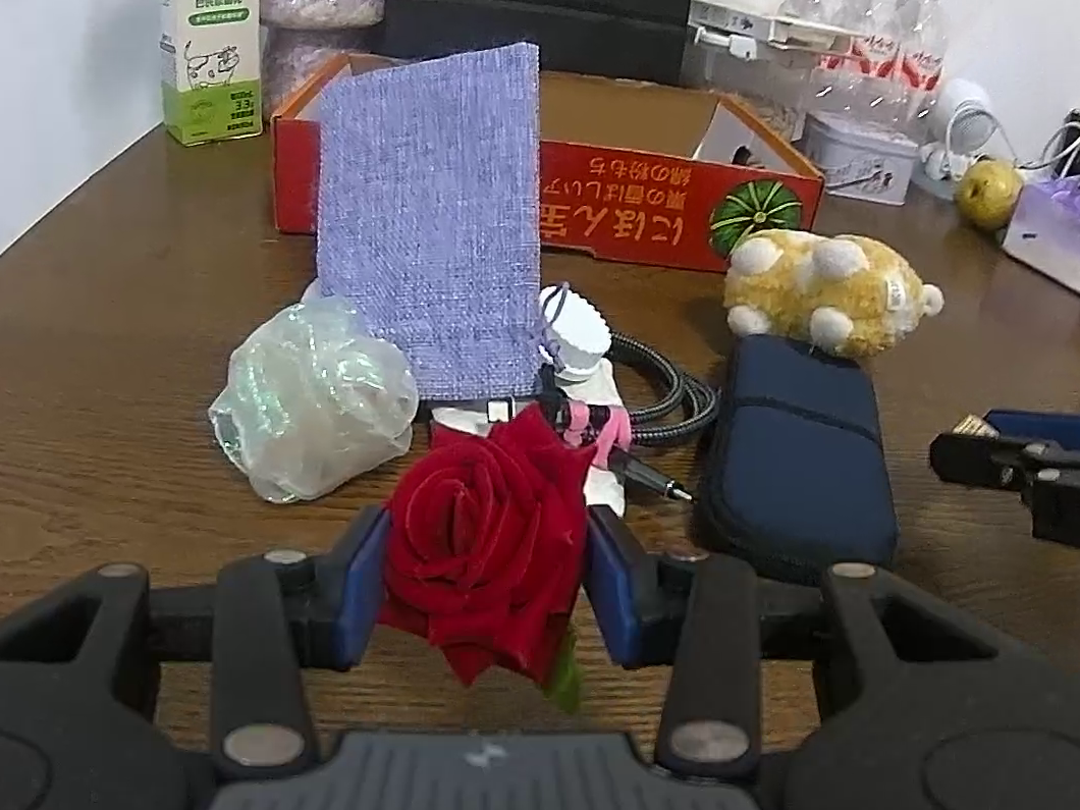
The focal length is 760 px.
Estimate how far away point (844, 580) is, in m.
0.093
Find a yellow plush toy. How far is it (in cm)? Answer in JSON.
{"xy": [841, 294], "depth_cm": 29.6}
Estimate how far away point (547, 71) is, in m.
0.602
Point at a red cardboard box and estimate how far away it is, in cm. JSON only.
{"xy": [648, 174], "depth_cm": 41.6}
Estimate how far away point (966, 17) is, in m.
0.669
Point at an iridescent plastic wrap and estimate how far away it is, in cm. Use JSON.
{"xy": [320, 399], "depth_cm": 23.0}
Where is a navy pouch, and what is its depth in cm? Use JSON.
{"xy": [796, 483], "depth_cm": 24.5}
